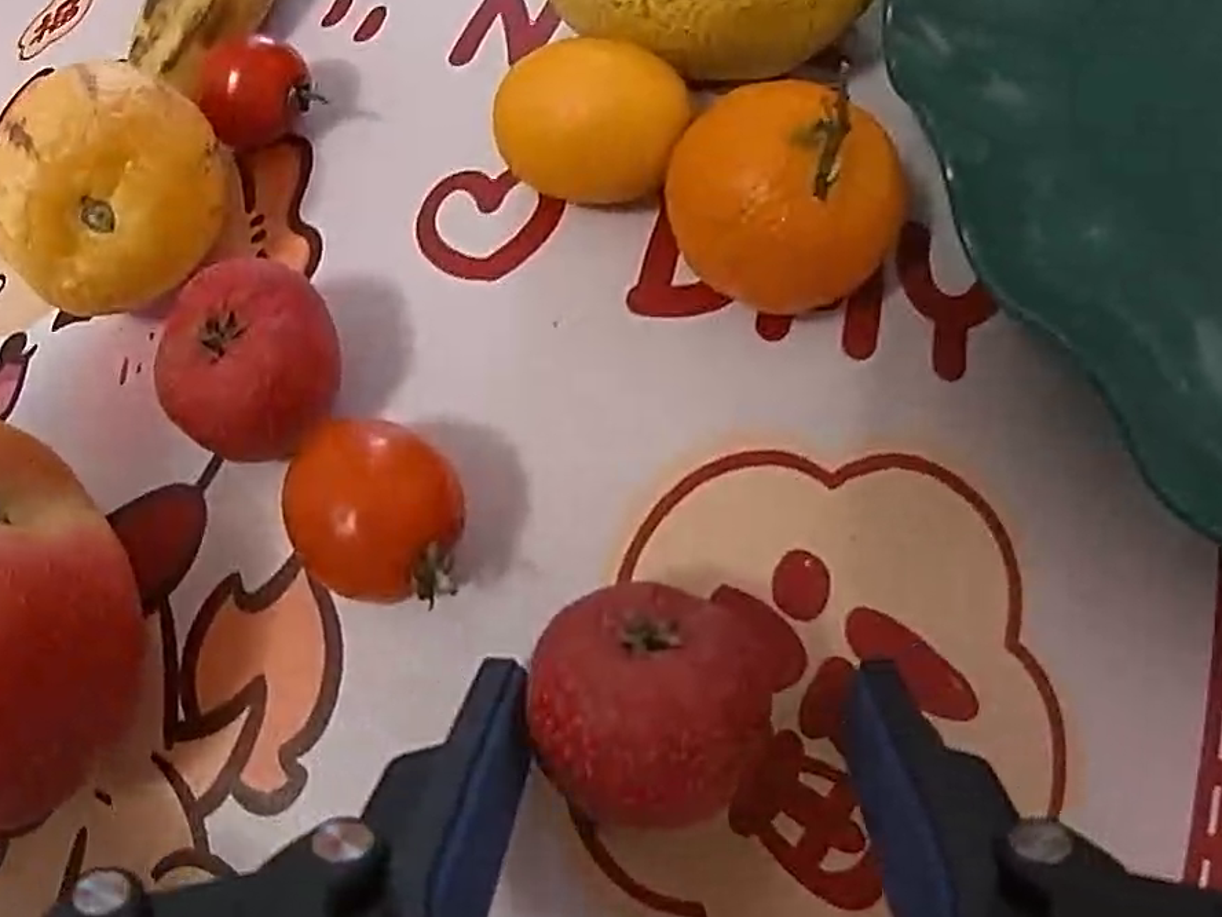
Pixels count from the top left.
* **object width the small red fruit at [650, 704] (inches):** 1.2
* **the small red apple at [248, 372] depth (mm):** 120
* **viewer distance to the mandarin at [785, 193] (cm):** 12.1
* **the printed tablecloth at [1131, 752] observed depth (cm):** 12.0
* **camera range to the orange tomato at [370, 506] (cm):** 11.6
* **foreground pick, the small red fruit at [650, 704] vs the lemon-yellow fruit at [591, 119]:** small red fruit
